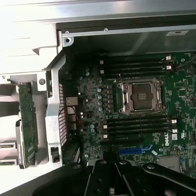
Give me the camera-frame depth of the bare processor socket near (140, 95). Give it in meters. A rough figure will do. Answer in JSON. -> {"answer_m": 0.35}
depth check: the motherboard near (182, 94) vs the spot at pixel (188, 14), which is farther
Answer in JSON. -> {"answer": "motherboard near (182, 94)"}
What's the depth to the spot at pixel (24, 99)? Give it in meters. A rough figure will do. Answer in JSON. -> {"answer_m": 0.30}
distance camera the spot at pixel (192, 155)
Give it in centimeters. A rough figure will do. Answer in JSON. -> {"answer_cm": 35}
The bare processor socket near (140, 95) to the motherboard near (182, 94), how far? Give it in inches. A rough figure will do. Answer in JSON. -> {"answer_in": 4}
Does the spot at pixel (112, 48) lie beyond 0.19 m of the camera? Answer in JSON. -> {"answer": true}
